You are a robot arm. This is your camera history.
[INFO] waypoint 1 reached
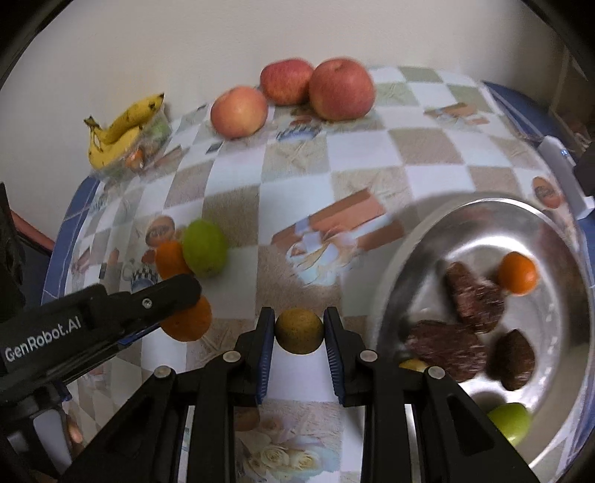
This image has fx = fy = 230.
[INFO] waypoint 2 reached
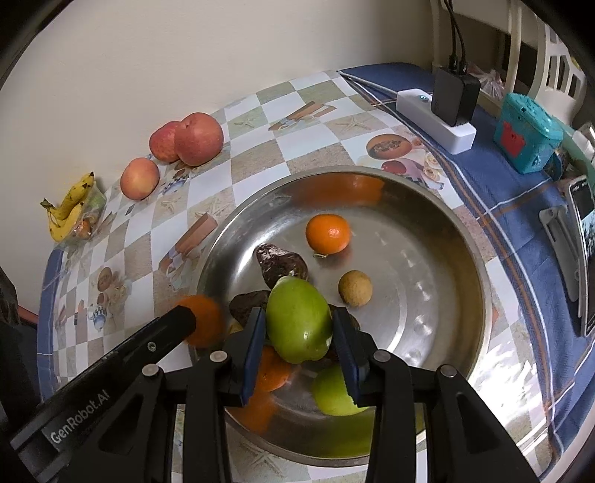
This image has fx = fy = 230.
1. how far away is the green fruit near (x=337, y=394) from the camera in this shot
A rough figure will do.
5 in
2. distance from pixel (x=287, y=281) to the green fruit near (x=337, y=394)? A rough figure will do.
3 in
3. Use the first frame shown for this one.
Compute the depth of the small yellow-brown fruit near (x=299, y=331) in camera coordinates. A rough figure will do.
4 in
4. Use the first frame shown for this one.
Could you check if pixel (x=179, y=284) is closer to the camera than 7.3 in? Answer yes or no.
yes
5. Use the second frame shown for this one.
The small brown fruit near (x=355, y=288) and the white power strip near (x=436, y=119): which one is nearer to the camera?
the small brown fruit
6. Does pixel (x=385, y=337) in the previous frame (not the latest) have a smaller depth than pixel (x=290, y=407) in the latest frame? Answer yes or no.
yes
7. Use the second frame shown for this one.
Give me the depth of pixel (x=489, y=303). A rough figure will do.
4 in
